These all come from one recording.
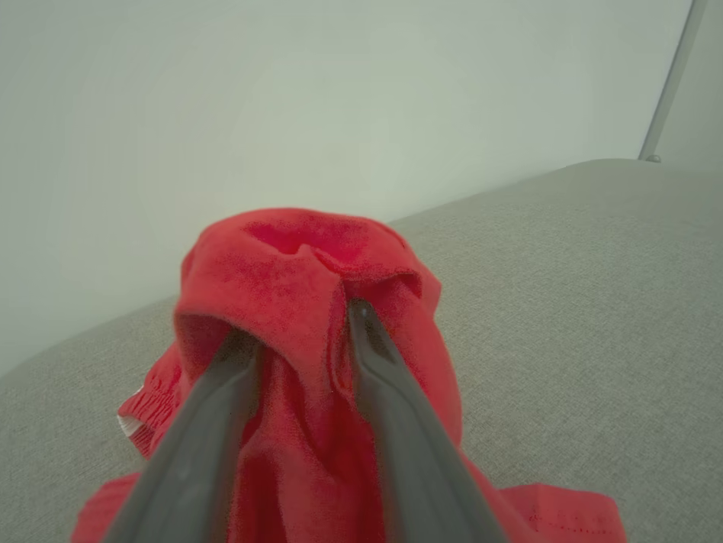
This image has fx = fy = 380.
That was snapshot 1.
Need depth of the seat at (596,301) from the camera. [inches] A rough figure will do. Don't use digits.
twelve inches
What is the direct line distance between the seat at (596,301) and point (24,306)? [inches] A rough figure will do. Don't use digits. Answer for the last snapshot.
nineteen inches
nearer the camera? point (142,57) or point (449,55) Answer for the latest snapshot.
point (142,57)
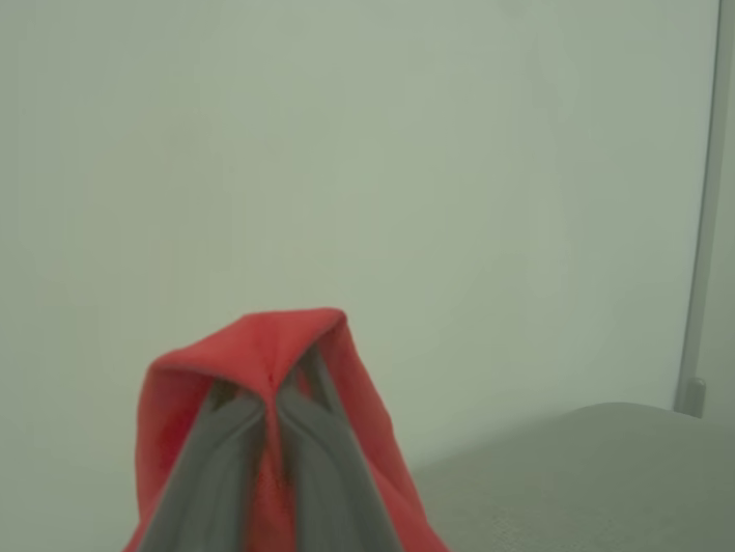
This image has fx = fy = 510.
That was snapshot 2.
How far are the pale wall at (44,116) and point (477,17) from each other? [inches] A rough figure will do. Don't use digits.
nineteen inches
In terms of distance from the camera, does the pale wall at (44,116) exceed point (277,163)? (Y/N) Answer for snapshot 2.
N
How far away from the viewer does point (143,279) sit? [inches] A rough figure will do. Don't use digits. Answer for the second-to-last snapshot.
fourteen inches
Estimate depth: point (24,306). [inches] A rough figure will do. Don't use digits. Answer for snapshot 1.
twelve inches
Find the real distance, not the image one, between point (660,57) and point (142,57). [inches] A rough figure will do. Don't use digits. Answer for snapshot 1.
thirty-one inches
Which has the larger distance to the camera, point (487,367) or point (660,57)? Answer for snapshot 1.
point (660,57)
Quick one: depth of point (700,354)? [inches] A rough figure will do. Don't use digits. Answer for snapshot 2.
thirty-seven inches
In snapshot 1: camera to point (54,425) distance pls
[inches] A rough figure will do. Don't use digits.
seven inches
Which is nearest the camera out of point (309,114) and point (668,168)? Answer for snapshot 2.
point (309,114)
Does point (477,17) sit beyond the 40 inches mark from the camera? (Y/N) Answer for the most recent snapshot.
N
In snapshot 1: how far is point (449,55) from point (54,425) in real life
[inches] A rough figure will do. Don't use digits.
twenty inches
